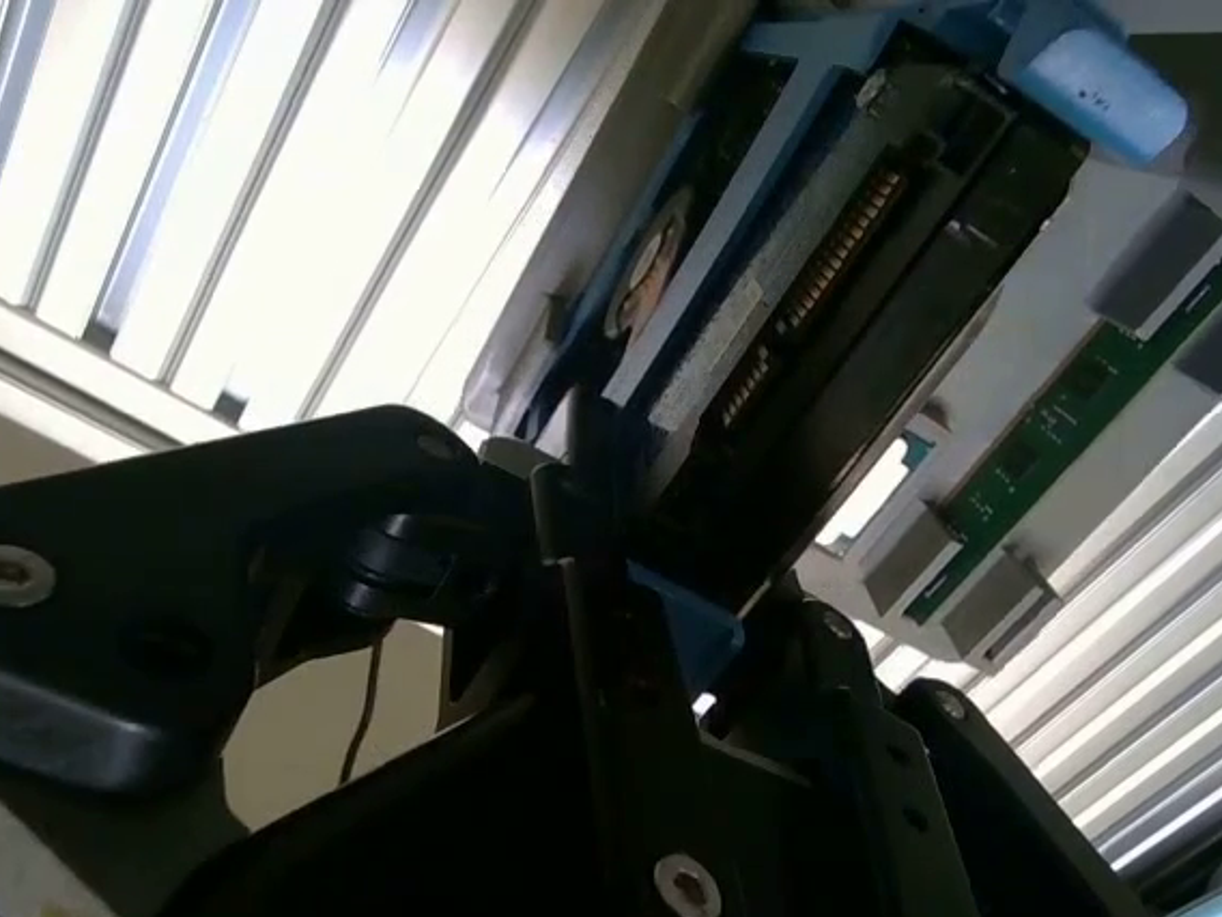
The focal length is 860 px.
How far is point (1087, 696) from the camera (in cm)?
33.5
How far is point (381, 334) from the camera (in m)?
0.261
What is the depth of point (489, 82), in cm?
22.5
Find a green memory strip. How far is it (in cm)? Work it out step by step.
Pixel: (1115, 364)
Endpoints: (1037, 397), (1088, 444)
Span in the image = sqrt((1088 - 1037)^2 + (444 - 397)^2) = 69 px
Real span ≈ 2.0 cm
Distance = focal length * real span / span in the image = 860 * 2.0 / 69 = 24.9 cm
